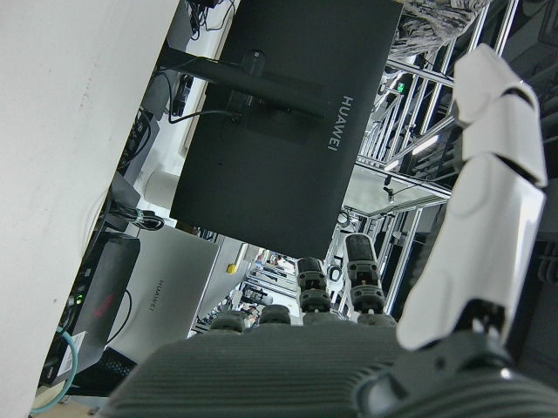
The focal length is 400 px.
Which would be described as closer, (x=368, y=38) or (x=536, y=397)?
(x=536, y=397)

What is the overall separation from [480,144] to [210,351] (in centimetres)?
7.8

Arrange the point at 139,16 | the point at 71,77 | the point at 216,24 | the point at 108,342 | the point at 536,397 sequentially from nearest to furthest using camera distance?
the point at 536,397, the point at 71,77, the point at 139,16, the point at 108,342, the point at 216,24

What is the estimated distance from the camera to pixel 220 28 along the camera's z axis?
1.035m

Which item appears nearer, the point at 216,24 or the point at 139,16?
the point at 139,16

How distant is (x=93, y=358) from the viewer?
805 mm

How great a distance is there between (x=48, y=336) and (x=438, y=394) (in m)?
0.604

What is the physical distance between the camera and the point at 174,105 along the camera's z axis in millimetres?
891

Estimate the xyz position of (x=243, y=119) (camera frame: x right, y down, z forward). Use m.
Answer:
(-0.070, -0.178, 0.778)

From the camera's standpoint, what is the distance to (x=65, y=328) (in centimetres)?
62.3

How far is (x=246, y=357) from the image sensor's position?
0.313ft

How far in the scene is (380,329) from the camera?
0.105 metres

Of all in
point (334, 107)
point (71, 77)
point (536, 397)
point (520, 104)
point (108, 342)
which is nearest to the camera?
point (536, 397)

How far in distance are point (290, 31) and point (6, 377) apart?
2.368 ft

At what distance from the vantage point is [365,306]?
0.193 m

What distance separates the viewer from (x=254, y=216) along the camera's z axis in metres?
0.762

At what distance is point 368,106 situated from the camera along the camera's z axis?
0.757m

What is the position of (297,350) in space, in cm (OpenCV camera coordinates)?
(0.4, 3.3, 9.8)

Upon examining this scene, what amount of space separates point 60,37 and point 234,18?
19.46 inches

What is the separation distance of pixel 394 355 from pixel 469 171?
0.149 feet

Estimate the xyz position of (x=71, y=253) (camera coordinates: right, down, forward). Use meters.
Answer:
(-0.277, 0.056, 0.538)

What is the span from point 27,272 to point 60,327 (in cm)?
21.6

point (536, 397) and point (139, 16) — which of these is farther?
point (139, 16)
